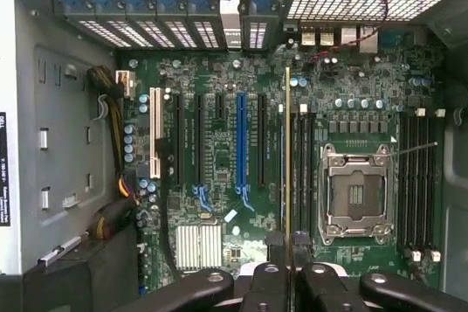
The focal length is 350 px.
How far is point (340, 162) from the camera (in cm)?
34.2
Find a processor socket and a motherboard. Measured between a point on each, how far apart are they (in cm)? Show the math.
Processor socket: pixel (354, 204), depth ≈ 34.5 cm
Motherboard: pixel (310, 137), depth ≈ 34.2 cm
Offset in the image plane ≈ 8.1 cm
Depth offset = 34.5 - 34.2 = 0.3 cm
Distance = sqrt(offset in the image plane^2 + depth offset^2) = sqrt(8.1^2 + 0.3^2) = 8.1 cm
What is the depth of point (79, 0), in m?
0.219
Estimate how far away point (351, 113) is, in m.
0.344
